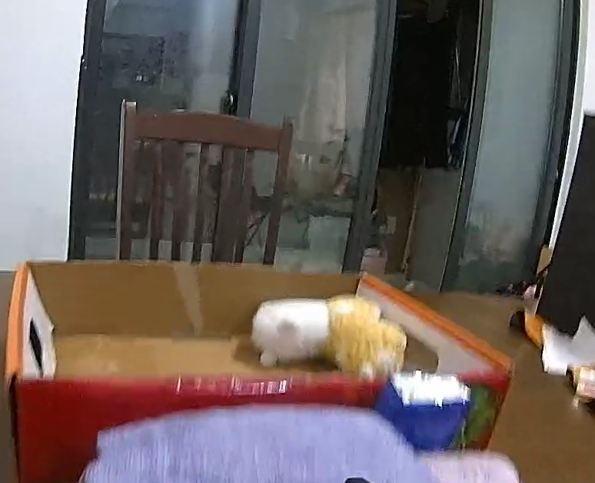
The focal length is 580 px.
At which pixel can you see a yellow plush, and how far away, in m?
(368, 339), 0.466 m

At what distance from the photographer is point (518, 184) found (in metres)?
2.76

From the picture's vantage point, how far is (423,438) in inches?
12.14

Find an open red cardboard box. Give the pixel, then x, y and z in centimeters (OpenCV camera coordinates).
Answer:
[249, 393], at (-2.4, 7.7, 28.5)

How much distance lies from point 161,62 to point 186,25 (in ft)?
0.57

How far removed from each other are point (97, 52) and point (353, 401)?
1872mm

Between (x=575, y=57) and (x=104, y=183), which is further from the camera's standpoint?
(x=575, y=57)

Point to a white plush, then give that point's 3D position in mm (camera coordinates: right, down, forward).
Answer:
[291, 328], at (-4, 72, 475)

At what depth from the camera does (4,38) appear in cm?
164.8

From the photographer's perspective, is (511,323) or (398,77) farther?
(398,77)

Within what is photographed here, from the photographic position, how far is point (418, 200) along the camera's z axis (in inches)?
116.55

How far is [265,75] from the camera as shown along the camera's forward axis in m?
2.20

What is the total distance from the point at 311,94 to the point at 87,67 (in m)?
0.88

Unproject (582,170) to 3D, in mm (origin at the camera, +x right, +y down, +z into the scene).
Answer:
(423, -119, 773)

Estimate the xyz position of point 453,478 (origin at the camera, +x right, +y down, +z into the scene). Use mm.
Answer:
(91, 124, 290)

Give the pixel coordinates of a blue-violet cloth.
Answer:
(241, 466)

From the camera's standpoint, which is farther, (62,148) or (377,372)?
(62,148)

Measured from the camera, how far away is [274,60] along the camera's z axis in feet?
7.20

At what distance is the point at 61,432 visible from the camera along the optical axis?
244 mm

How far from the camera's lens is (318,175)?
238.8 cm

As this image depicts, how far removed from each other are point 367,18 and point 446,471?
227.7 cm
